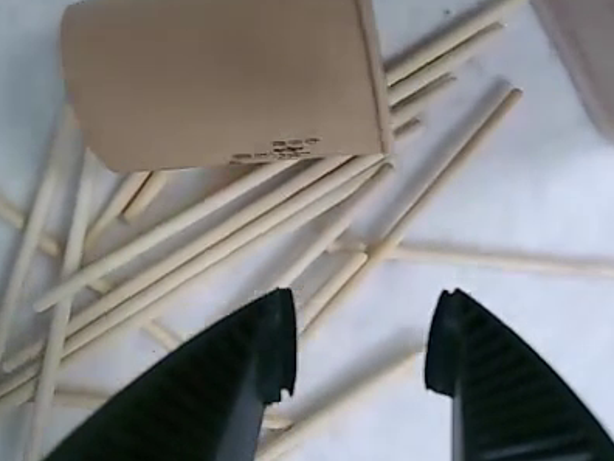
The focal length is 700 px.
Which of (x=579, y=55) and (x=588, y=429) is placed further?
(x=579, y=55)

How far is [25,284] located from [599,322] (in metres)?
0.215

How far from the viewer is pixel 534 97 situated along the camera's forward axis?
0.254 metres

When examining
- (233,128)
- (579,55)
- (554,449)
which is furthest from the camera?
(579,55)

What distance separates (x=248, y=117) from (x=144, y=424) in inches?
4.32

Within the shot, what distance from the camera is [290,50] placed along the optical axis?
18.1 cm

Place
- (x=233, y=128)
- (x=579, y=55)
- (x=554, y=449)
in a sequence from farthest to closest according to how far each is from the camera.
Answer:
1. (x=579, y=55)
2. (x=233, y=128)
3. (x=554, y=449)

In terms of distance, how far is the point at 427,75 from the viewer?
25.0 centimetres

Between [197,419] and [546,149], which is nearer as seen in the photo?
[197,419]

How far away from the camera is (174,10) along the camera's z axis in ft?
0.618

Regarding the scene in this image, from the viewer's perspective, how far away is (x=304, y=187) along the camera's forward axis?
0.842 feet

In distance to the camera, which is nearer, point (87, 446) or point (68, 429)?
point (87, 446)

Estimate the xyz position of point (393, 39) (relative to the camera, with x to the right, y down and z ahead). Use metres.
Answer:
(0.031, -0.068, 0.251)

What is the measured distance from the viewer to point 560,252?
26.2 cm

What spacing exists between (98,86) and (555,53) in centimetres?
15.9

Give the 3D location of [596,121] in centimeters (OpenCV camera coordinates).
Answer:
(10.4, -3.9, 25.3)

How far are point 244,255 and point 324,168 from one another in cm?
4.4

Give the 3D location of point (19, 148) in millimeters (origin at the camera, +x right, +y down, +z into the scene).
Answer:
(-104, -30, 258)

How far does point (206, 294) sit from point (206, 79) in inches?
3.91

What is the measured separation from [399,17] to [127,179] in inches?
4.47

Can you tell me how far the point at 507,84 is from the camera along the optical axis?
0.830 ft

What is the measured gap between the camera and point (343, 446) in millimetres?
275

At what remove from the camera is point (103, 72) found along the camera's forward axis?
19.5 cm
